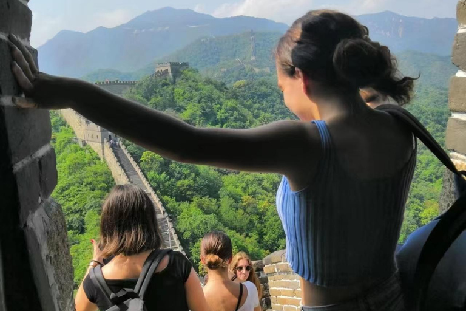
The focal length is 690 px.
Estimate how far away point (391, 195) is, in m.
1.516
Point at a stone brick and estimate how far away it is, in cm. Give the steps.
Position in the image: (36, 182)
Endpoints: (20, 222), (50, 147)
Size in pixels = √((50 - 20)² + (222 - 147)²) = 81 px
Actual size ≈ 17.8 cm
Distance from the camera = focal length × actual size / size in pixels = 690 × 17.8 / 81 = 151.6 cm
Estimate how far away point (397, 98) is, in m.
1.662
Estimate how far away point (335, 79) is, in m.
1.495
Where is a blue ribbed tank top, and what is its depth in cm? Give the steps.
Position in the image: (343, 221)
Endpoints: (308, 280), (414, 150)
Size in pixels = √((414 - 308)² + (280 - 150)²) = 168 px
Actual size ≈ 36.2 cm
Distance from the camera = focal length × actual size / size in pixels = 690 × 36.2 / 168 = 148.7 cm
